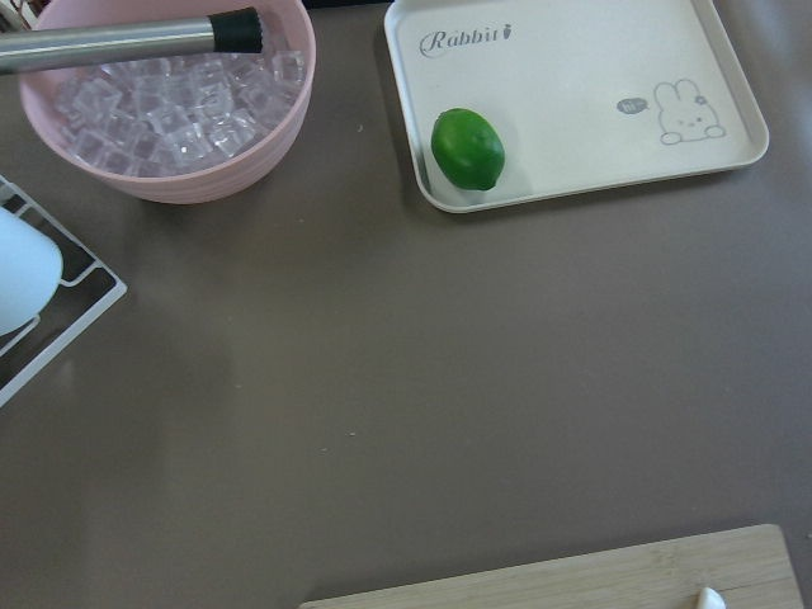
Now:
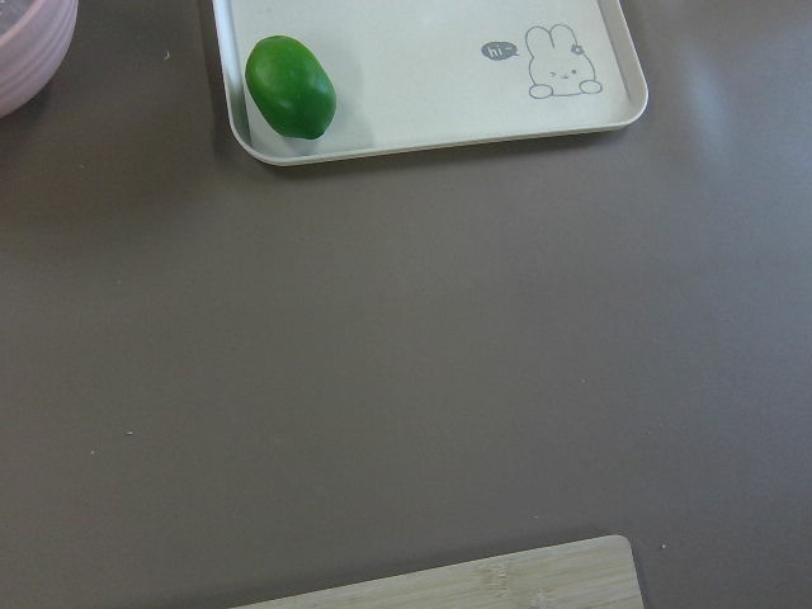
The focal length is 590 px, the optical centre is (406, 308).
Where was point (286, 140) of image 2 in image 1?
[461, 191]
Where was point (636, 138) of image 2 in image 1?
[758, 175]
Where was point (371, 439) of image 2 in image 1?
[547, 440]
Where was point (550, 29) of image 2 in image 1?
[675, 84]
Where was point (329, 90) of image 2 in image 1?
[500, 150]
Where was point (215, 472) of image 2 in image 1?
[422, 466]
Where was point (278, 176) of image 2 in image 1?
[455, 222]
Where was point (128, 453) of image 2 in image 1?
[354, 450]
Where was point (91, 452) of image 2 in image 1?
[325, 448]
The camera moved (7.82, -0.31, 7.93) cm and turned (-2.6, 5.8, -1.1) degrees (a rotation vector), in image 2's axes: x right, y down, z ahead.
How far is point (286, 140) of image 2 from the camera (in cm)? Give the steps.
Same point in image 1: (461, 191)
Lens distortion: small
With the camera's turn undone = (461, 191) rotated by (2.6, -5.8, 1.1) degrees = (404, 164)
Shift in x = 404 - 286 = 118 px
Pixels from centre = 404 - 406 = -2 px
Depth = (focal length × move right - pixels from centre × move ahead) / shift = (590 × 7.82 - (-2) × 7.93) / 118 = (4613.8 - (-15.86)) / 118 = 4629.66 / 118 = 39.2 cm
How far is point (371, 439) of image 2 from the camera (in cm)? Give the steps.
Same point in image 1: (547, 440)
Lens distortion: small
With the camera's turn undone = (547, 440) rotated by (2.6, -5.8, 1.1) degrees = (482, 412)
Shift in x = 482 - 371 = 111 px
Pixels from centre = 482 - 406 = 76 px
Depth = (focal length × move right - pixels from centre × move ahead) / shift = (590 × 7.82 - 76 × 7.93) / 111 = (4613.8 - 602.68) / 111 = 4011.12 / 111 = 36.1 cm
